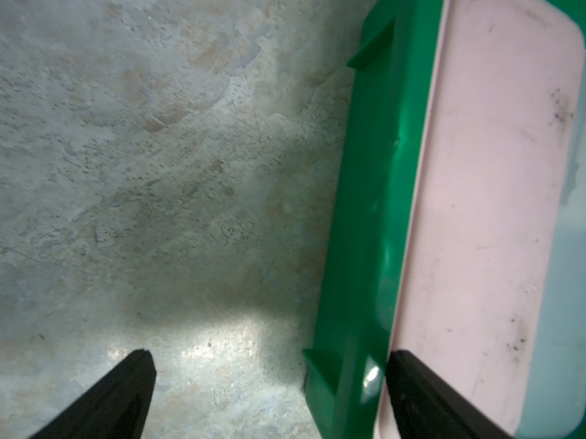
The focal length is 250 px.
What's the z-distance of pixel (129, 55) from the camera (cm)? The z-distance from the camera to pixel (129, 55) is 10.7 cm.
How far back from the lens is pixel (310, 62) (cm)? Measured from the camera, pixel (310, 62) is 13.7 cm away.
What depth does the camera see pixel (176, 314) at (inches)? From the viewpoint of this photo, pixel (176, 314) is 4.7 in away.
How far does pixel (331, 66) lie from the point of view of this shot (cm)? The range from the camera to pixel (331, 66) is 14.1 cm.
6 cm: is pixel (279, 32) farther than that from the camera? Yes.
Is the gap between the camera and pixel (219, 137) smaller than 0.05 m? No.
